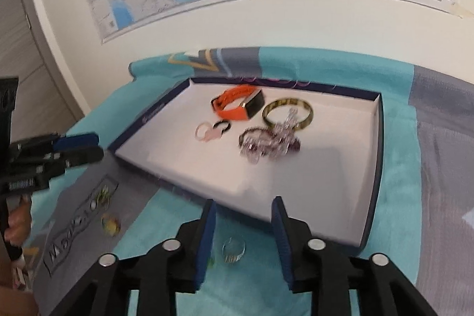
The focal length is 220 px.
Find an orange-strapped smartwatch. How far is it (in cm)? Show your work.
Pixel: (253, 102)
Opposite edges: (216, 113), (263, 94)
Size in pixels = √((263 - 216)² + (113 - 94)²) = 51 px
Real size ≈ 6.4 cm
Distance = focal length · real size / size in pixels = 220 · 6.4 / 51 = 27.6 cm
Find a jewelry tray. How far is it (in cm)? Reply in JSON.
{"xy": [327, 184], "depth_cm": 17.7}
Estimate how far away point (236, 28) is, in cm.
34.8
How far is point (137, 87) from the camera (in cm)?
47.9
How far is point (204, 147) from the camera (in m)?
0.25
